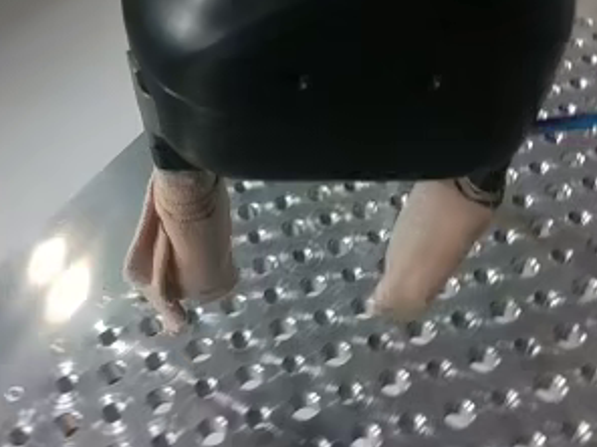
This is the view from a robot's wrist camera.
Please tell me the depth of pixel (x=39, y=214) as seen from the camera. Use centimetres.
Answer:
24.9 centimetres
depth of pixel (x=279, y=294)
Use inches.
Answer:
8.4 inches
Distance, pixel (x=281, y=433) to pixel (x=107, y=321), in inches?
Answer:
2.9 inches
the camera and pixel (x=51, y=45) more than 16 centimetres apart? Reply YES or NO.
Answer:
YES
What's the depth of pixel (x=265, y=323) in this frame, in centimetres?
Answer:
20.5 centimetres
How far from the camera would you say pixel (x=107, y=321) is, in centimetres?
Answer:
20.9 centimetres
